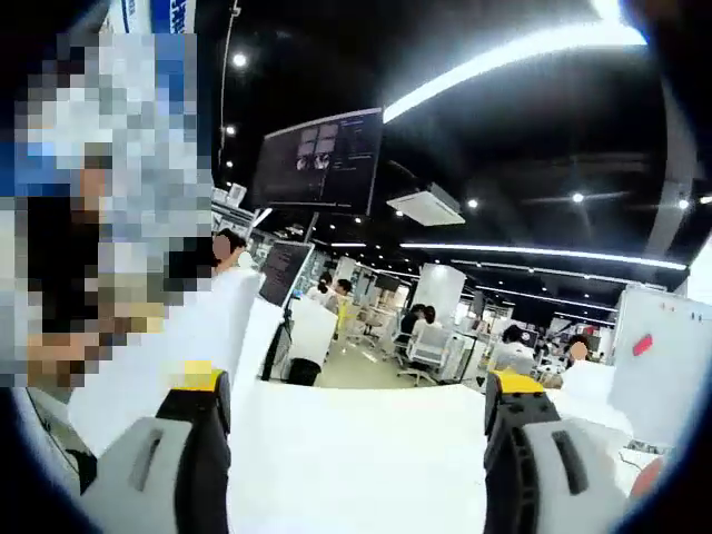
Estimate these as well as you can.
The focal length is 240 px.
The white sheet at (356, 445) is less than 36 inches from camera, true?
Yes
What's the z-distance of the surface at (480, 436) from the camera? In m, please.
0.465
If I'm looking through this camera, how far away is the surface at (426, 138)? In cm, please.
229.5
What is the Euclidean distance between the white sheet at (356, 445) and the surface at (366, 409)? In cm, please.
17.4
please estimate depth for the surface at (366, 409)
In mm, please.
541
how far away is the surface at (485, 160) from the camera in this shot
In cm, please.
222.9
